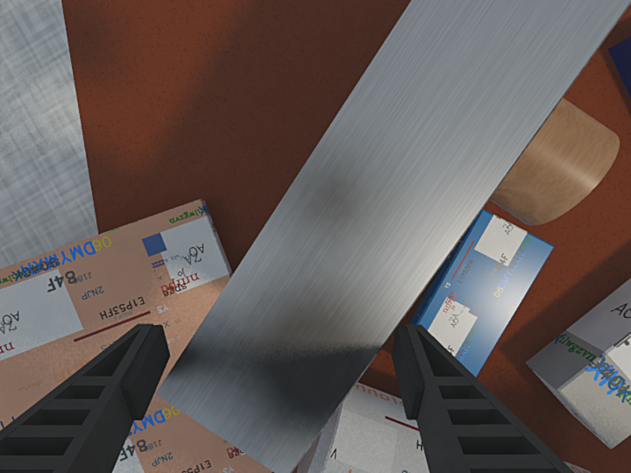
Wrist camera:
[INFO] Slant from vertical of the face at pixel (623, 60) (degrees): 0°
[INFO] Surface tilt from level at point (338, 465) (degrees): 13°
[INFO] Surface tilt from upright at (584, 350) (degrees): 0°
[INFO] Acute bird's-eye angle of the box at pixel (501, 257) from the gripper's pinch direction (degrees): 63°
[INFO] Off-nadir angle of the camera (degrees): 6°
